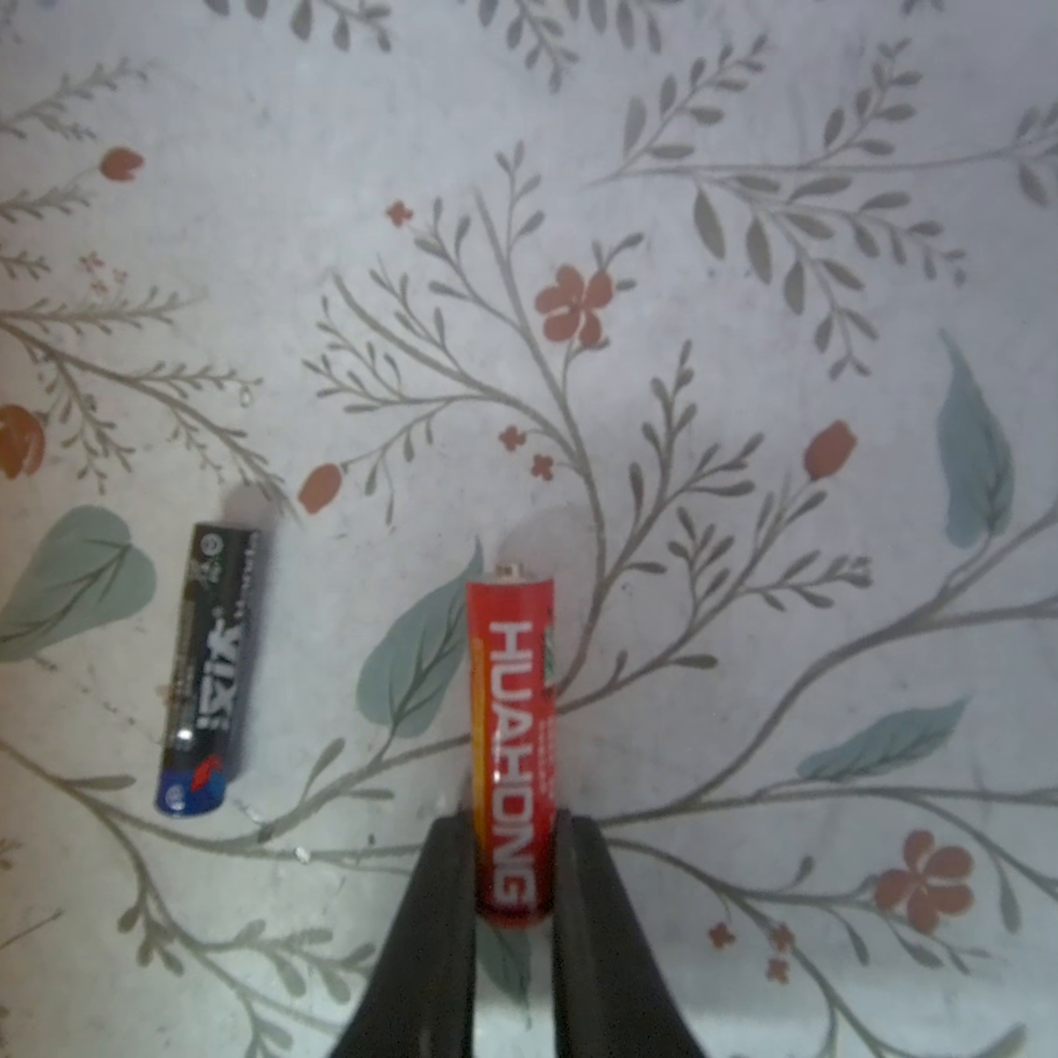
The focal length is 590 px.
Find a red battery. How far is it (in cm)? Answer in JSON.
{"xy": [513, 724], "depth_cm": 8.6}
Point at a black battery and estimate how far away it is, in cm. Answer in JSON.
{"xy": [209, 668], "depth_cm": 9.1}
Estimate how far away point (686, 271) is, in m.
0.099
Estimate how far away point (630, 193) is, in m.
0.099
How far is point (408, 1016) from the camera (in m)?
0.060
